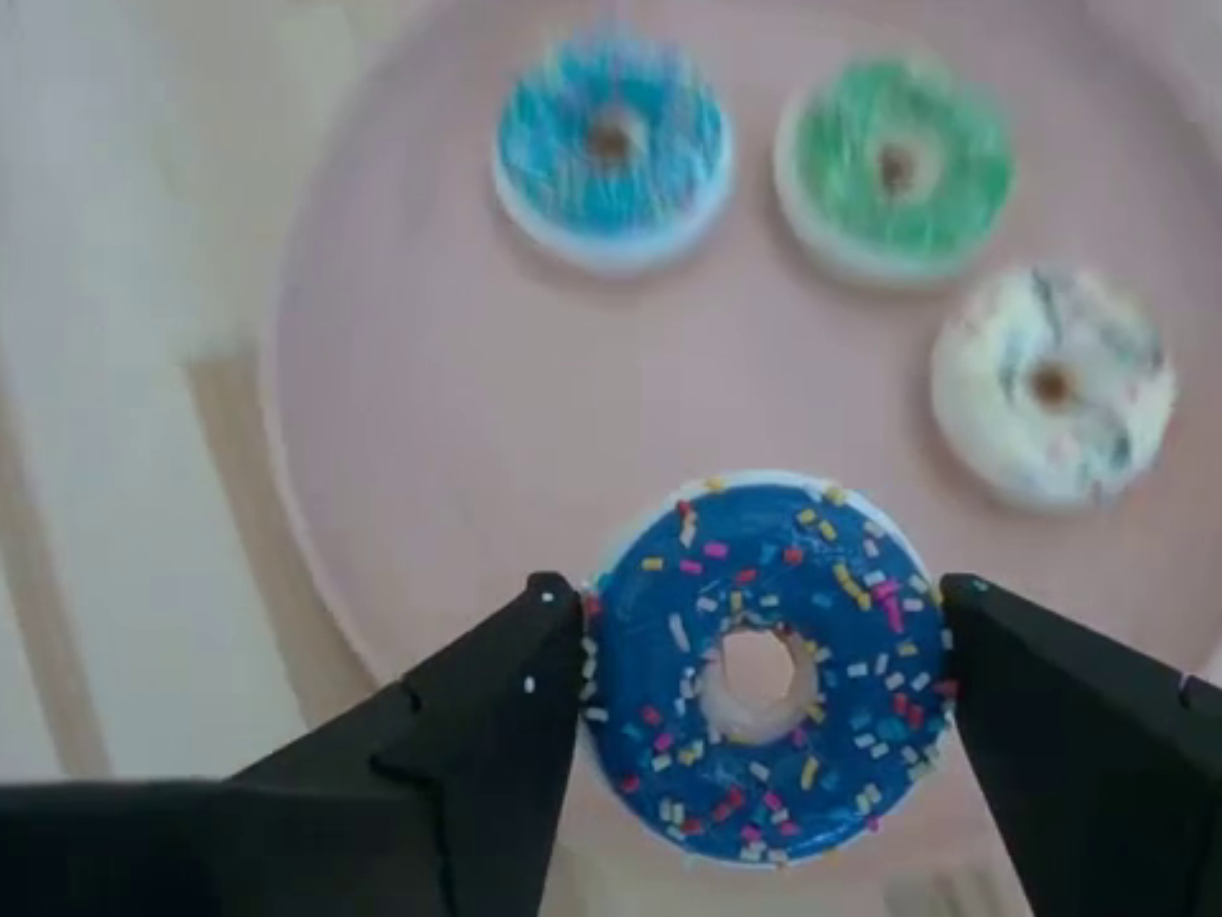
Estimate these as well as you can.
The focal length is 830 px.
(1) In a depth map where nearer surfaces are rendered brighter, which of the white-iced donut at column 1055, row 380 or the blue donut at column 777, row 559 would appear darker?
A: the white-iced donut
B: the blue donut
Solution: A
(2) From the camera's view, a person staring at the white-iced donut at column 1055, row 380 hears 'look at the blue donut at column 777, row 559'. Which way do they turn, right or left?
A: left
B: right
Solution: A
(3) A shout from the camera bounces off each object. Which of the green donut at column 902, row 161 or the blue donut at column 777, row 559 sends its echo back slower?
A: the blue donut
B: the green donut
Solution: B
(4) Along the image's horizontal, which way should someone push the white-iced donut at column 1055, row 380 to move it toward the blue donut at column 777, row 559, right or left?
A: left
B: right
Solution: A
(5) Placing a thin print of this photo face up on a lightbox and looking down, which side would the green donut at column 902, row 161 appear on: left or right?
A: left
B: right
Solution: B
